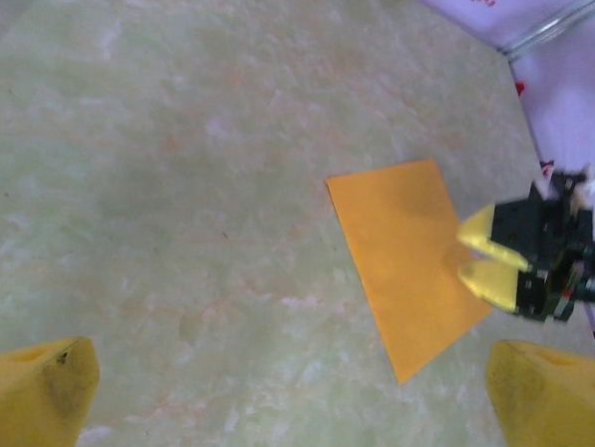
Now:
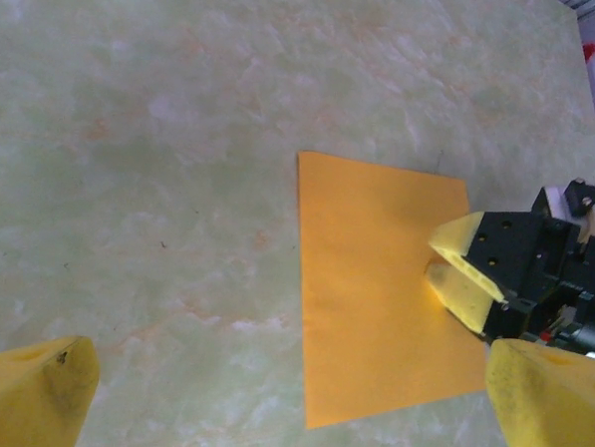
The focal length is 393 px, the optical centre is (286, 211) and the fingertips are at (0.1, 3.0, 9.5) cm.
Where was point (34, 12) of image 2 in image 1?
[119, 53]
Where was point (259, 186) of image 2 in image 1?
[290, 190]
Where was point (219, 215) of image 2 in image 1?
[263, 212]
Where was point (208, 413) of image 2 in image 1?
[270, 372]
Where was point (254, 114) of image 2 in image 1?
[281, 133]
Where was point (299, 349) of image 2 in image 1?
[332, 321]
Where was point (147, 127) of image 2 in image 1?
[205, 142]
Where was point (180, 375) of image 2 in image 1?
[247, 340]
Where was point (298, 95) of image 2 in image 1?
[311, 119]
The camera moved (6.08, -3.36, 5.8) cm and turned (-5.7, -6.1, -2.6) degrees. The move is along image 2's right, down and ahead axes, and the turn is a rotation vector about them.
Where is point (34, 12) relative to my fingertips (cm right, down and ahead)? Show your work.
Same point in image 1: (119, 53)
Lens distortion: small
Corrected for the turn = (119, 53) rotated by (5.7, 6.1, 2.6) degrees = (168, 6)
Disparity in x = 168 - 34 = 134 px
Pixels from centre = 168 - 286 = -118 px
Depth = (focal length · move right - pixels from centre · move ahead) / disparity = (393 · 6.08 - (-118) · 5.8) / 134 = (2389.44 - (-684.4)) / 134 = 3073.84 / 134 = 22.9 cm
Right of the camera ≈ -14.9 cm
Down from the camera ≈ -11.7 cm
Offset = (right, down, depth) - fingertips = (-14.9, -11.7, 22.9) - (0.1, 3.0, 9.5) = (-15.0, -14.7, 13.4) cm
Would closing now pinch that exact spot? no
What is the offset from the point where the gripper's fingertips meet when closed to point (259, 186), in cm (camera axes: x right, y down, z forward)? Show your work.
Same point in image 1: (290, 190)
Lens distortion: small
Corrected for the turn = (290, 190) rotated by (5.7, 6.1, 2.6) degrees = (334, 151)
Disparity in x = 334 - 259 = 75 px
Pixels from centre = 334 - 286 = 48 px
Depth = (focal length · move right - pixels from centre · move ahead) / disparity = (393 · 6.08 - 48 · 5.8) / 75 = (2389.44 - 278.4) / 75 = 2111.04 / 75 = 28.1 cm
Right of the camera = (x - centre x) · depth / focal length = (259 - 286) · 28.1 / 393 = -1.9 cm
Down from the camera = (y - centre y) · depth / focal length = (186 - 211) · 28.1 / 393 = -1.8 cm
Offset = (right, down, depth) - fingertips = (-1.9, -1.8, 28.1) - (0.1, 3.0, 9.5) = (-2.0, -4.8, 18.6) cm
Would closing now pinch that exact spot? no
